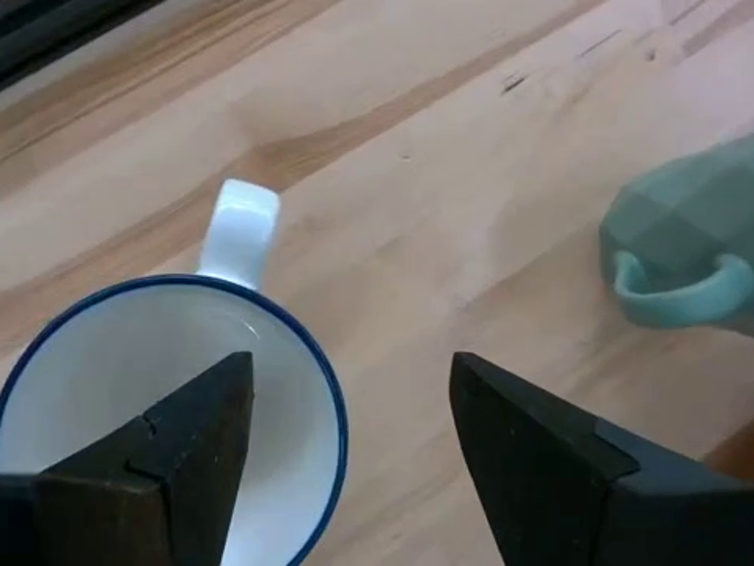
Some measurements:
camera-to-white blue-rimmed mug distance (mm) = 119
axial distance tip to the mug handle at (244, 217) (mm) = 33
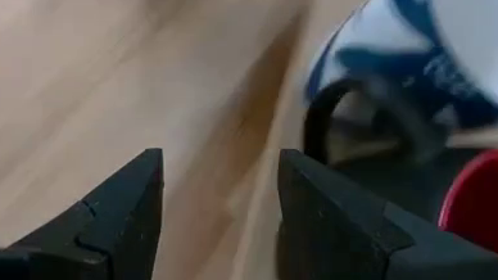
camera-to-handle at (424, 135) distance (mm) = 178
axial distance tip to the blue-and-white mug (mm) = 70
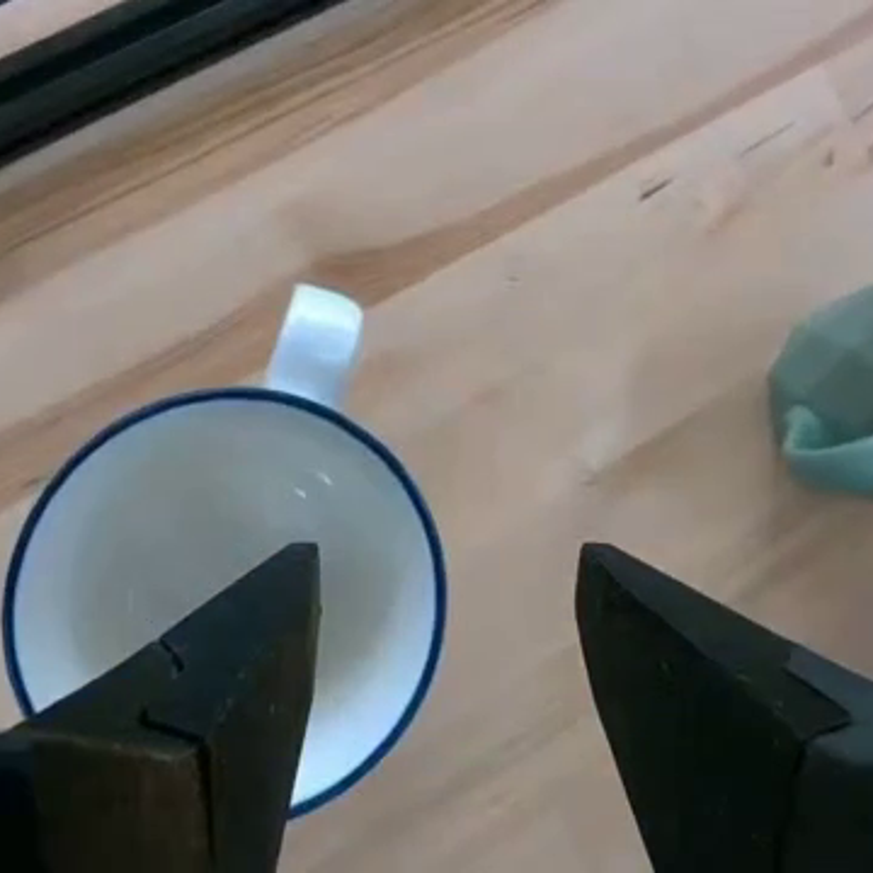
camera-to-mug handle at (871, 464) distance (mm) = 204
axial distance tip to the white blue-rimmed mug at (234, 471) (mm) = 44
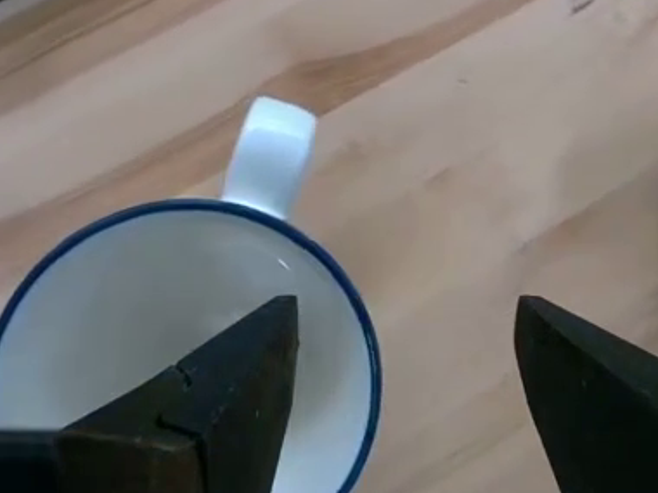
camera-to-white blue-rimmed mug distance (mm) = 118
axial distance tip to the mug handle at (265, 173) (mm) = 29
